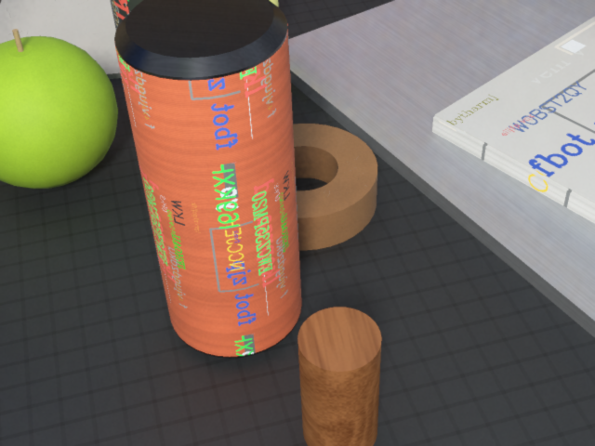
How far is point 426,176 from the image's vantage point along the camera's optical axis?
0.403m

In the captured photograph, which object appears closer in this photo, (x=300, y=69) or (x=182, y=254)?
(x=182, y=254)

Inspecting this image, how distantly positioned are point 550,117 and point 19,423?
0.271 meters

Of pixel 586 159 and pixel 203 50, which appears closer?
pixel 203 50

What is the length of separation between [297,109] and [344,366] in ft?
0.709

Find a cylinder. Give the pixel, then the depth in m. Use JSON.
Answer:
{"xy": [339, 377], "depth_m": 0.272}

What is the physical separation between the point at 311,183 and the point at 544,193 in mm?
106

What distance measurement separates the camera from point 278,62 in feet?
0.861

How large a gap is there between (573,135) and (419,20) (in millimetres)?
138

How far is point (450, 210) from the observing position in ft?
1.288

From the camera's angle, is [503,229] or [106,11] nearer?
[503,229]

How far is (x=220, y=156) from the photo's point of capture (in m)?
0.269

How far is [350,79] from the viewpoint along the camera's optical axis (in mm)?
464

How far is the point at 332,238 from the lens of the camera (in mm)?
380

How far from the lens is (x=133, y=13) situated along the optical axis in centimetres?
26.9

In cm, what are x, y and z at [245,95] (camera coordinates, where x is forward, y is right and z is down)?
(25.8, -1.5, -3.8)

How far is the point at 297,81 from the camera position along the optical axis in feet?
1.549

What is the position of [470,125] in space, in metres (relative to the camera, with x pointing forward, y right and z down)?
(0.414, 0.082, -0.046)
